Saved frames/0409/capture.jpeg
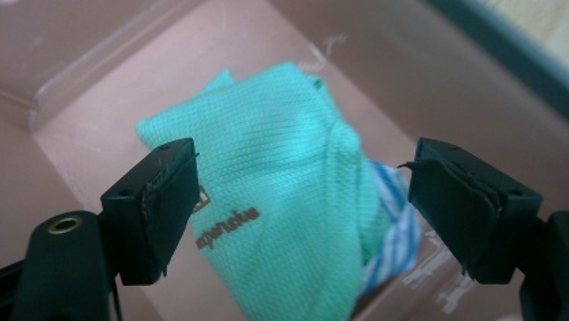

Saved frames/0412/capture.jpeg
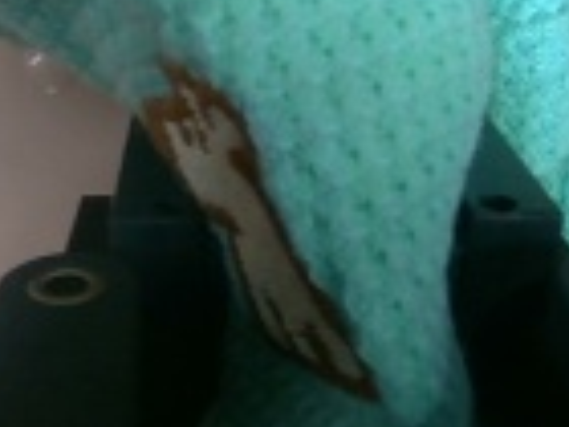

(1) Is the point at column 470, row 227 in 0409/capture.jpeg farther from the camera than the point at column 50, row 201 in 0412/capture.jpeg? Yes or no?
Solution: no
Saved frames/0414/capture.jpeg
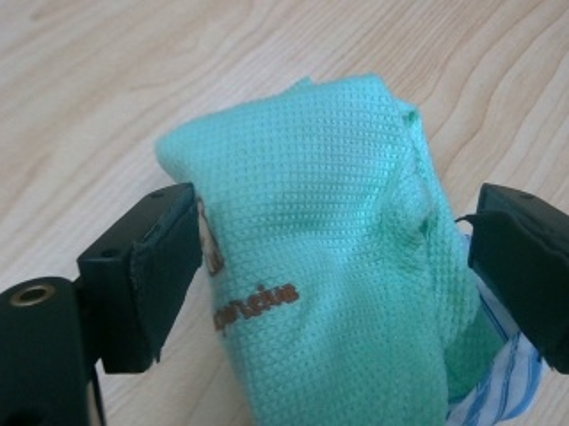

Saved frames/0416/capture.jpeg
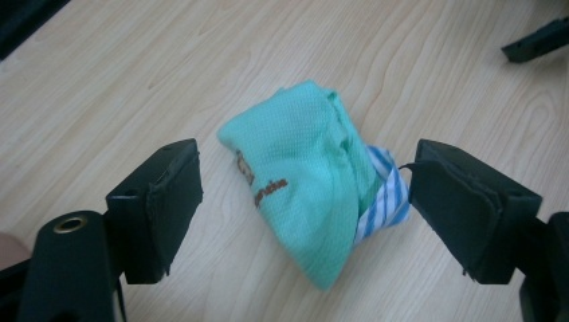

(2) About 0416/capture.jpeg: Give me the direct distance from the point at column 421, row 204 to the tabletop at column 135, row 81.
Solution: 0.28 m
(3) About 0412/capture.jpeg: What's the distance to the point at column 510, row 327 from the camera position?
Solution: 0.08 m
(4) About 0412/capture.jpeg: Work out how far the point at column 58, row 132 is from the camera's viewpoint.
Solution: 0.12 m
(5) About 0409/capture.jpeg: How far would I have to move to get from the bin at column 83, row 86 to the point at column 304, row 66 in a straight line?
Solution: 0.15 m
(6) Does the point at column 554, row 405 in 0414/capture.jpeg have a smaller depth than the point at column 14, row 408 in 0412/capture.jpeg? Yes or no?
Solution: no
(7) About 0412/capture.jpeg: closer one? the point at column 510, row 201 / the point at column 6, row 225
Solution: the point at column 510, row 201
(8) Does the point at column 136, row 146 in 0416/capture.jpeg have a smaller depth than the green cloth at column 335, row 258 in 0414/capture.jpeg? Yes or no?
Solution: no
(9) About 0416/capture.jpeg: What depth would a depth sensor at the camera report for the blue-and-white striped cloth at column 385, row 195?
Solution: 0.17 m
